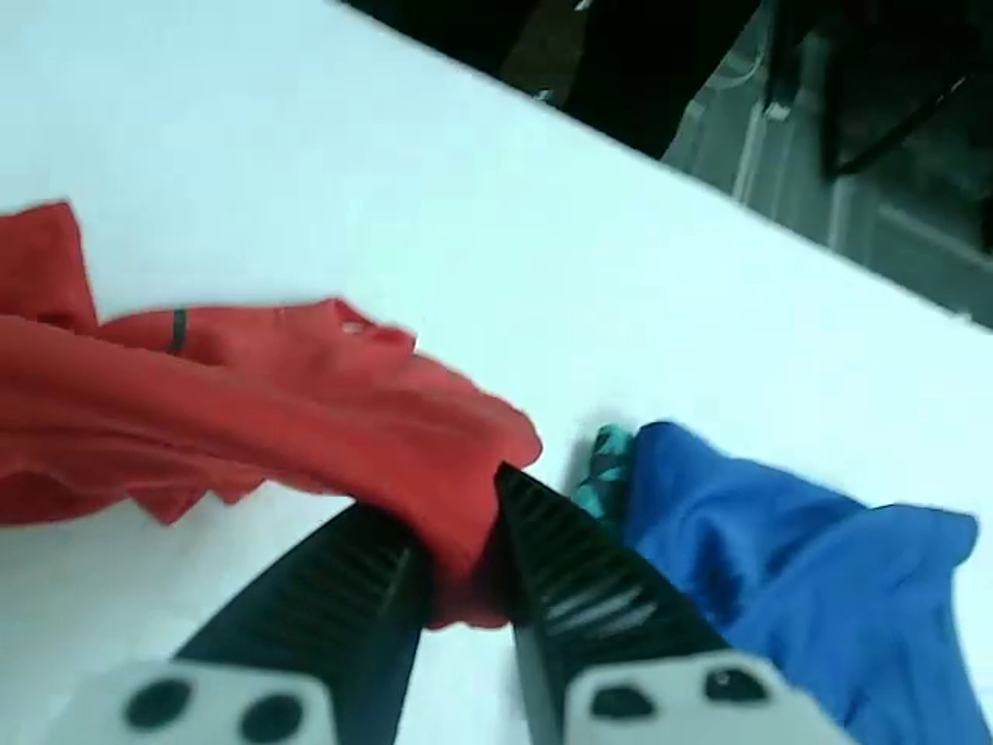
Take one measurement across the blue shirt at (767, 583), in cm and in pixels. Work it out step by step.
Actual size: about 15.0 cm
Opposite edges: (626, 540), (958, 643)
Size in the image = sqrt((958 - 626)^2 + (643 - 540)^2) = 348 px
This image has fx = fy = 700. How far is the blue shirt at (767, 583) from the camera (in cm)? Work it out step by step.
Depth = focal length * actual size / size in the image = 700 * 15.0 / 348 = 30.2 cm
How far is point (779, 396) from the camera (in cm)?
37.9
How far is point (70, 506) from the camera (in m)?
0.260
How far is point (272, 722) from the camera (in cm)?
7.1
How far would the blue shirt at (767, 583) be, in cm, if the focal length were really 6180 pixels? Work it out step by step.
Depth = focal length * actual size / size in the image = 6180 * 15.0 / 348 = 266.4 cm
